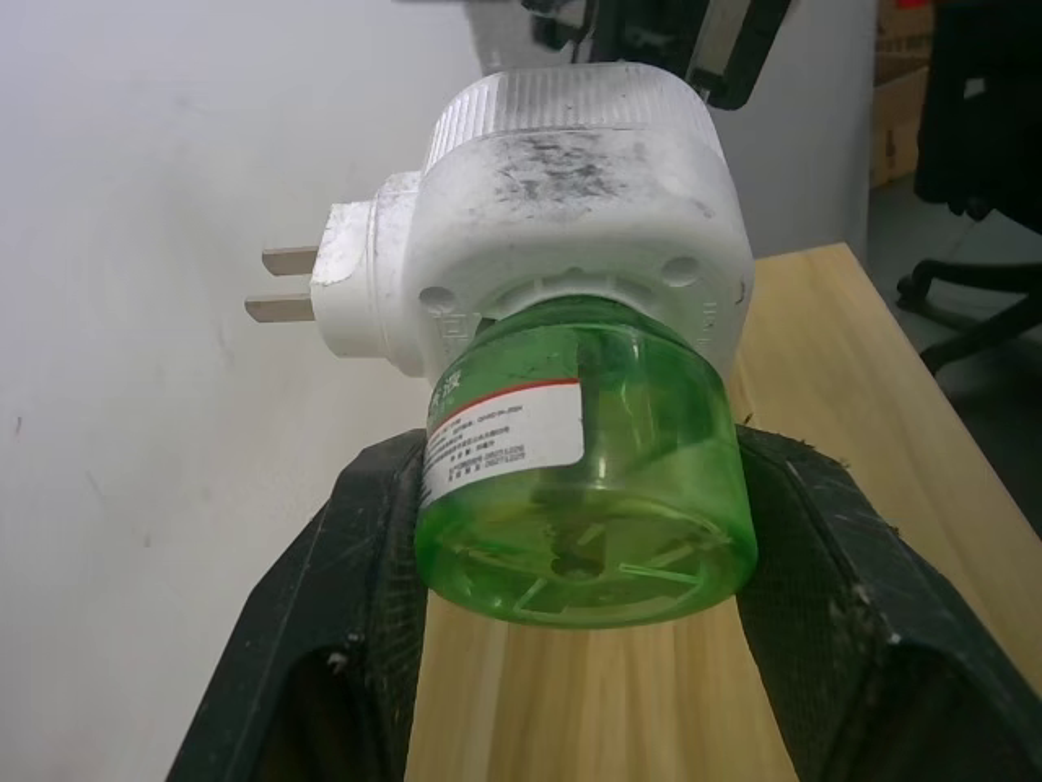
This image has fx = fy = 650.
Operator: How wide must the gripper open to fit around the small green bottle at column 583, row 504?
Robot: about 3.8 centimetres
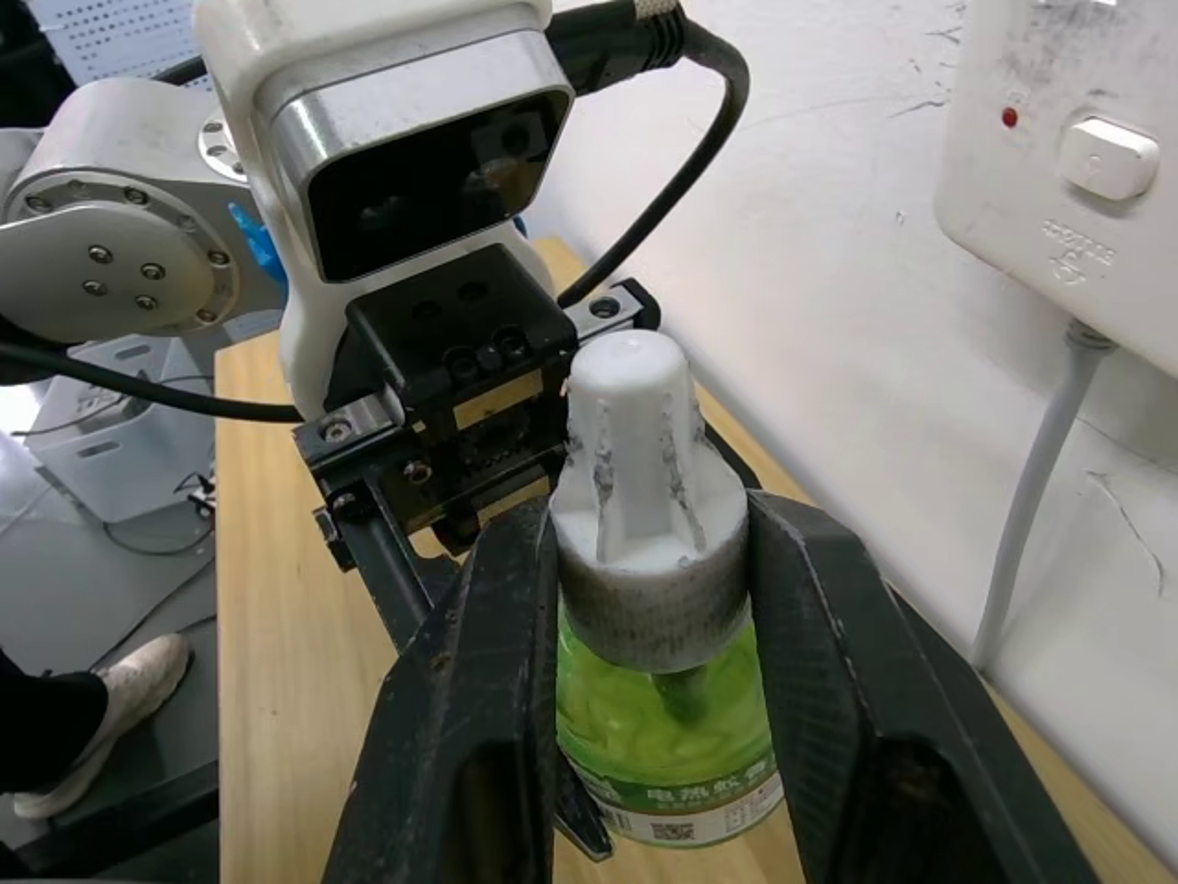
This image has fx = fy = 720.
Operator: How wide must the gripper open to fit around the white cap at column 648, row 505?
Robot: about 2.4 centimetres
